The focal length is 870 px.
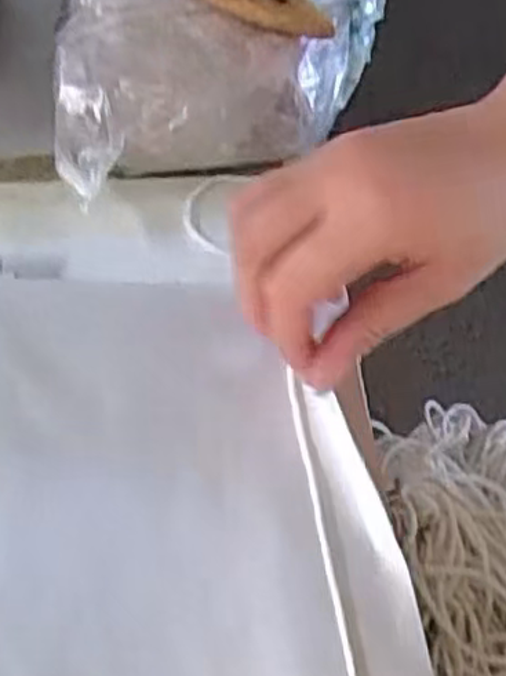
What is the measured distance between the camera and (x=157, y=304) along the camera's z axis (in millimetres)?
351

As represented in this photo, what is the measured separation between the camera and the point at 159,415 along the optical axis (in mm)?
329

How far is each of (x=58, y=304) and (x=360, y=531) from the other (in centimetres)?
14.5

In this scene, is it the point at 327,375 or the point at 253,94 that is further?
the point at 253,94

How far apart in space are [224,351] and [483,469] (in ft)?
0.454

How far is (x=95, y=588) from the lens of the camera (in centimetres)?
29.8

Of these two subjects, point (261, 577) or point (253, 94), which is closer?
point (261, 577)

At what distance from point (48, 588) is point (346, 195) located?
0.546 feet

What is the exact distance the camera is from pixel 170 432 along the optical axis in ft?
1.073

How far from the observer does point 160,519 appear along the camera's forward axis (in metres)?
0.313

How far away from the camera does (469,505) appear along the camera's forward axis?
13.96 inches

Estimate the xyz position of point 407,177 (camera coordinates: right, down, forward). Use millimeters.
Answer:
(53, -55, 295)

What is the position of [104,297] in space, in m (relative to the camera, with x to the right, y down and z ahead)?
(-0.058, -0.016, 0.350)

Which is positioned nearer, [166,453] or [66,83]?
[166,453]

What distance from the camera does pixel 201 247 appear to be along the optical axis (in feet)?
1.314

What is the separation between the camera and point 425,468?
1.191ft

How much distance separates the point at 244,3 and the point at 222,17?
0.012 m

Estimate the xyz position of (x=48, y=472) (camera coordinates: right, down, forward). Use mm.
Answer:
(-72, 48, 313)

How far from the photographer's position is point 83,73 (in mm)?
387
